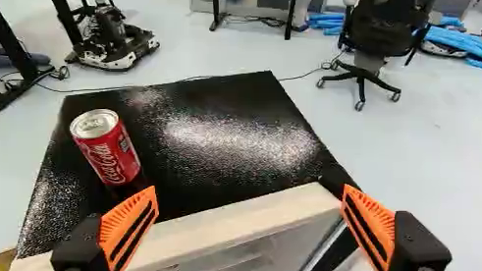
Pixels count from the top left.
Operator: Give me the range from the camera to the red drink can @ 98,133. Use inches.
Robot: From the viewpoint of this photo, the red drink can @ 98,133 is 11.5 in away.
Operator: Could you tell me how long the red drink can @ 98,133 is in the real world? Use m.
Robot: Along its longest axis, the red drink can @ 98,133 measures 0.114 m.
